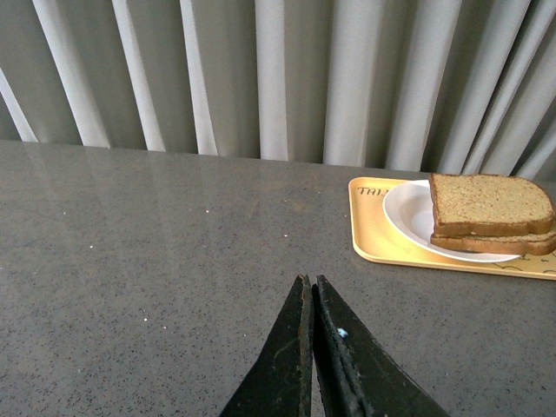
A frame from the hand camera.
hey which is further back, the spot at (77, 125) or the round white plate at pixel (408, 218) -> The spot at (77, 125)
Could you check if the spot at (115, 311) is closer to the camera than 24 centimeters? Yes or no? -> No
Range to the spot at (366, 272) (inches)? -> 17.4 inches
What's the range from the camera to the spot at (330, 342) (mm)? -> 75 millimeters
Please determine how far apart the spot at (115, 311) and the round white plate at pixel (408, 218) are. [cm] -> 41.6 centimeters
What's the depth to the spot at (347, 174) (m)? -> 0.682 meters
